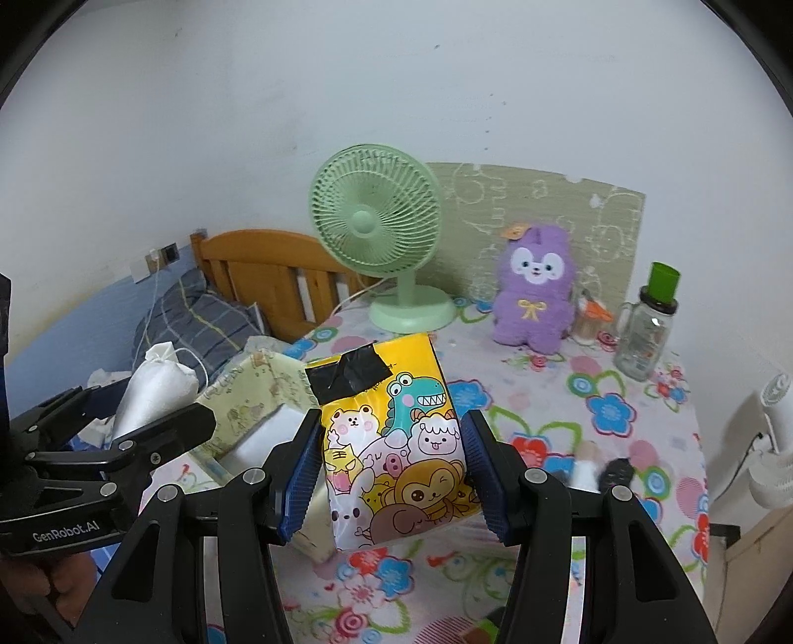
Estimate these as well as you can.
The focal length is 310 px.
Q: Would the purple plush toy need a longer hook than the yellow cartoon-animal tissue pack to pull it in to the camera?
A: yes
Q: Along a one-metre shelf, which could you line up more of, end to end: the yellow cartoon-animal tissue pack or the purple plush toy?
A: the yellow cartoon-animal tissue pack
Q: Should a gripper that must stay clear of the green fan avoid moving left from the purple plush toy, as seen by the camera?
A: yes
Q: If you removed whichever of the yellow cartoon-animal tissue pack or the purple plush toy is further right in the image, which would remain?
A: the yellow cartoon-animal tissue pack
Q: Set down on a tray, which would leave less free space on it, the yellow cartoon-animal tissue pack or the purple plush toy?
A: the purple plush toy
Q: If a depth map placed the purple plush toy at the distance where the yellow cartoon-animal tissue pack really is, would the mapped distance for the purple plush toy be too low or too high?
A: too low
